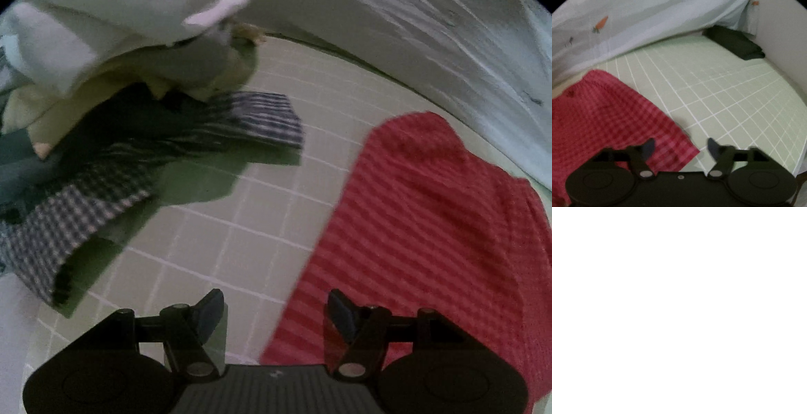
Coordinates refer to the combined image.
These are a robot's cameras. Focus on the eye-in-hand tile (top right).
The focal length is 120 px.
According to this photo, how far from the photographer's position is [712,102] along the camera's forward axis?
25.0 centimetres

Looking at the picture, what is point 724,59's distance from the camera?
1.251 feet

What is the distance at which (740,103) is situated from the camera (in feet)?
0.842

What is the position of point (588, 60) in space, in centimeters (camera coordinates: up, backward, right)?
(18.4, -30.2, -33.9)

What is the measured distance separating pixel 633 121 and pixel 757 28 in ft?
2.420

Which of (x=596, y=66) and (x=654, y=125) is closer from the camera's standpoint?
(x=654, y=125)

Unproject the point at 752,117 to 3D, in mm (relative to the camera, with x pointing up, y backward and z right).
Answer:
(-15, -233, 158)

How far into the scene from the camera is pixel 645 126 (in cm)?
20.1

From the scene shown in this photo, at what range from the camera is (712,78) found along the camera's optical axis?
302 millimetres

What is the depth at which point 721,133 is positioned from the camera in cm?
20.7

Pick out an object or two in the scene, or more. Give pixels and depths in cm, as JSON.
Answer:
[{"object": "dark folded cloth", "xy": [735, 43], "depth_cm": 42.0}]

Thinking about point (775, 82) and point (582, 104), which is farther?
point (775, 82)

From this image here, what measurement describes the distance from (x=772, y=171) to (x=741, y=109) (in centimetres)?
21.7

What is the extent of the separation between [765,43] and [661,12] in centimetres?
54.8

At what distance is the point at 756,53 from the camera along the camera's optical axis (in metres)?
0.444

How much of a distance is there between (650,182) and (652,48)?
45.3 centimetres

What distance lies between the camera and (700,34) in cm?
51.2

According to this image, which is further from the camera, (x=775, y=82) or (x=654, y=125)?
(x=775, y=82)
